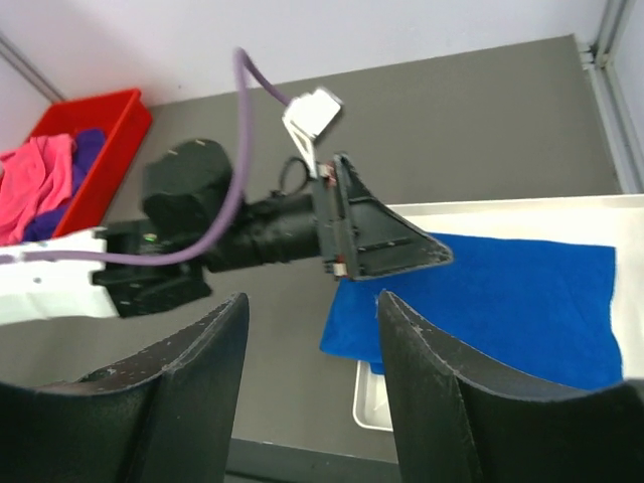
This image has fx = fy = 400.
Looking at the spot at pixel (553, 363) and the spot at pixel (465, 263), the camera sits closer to the spot at pixel (553, 363).
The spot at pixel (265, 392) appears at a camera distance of 521mm.
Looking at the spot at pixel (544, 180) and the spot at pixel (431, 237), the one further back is the spot at pixel (544, 180).
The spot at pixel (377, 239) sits 316mm from the camera.
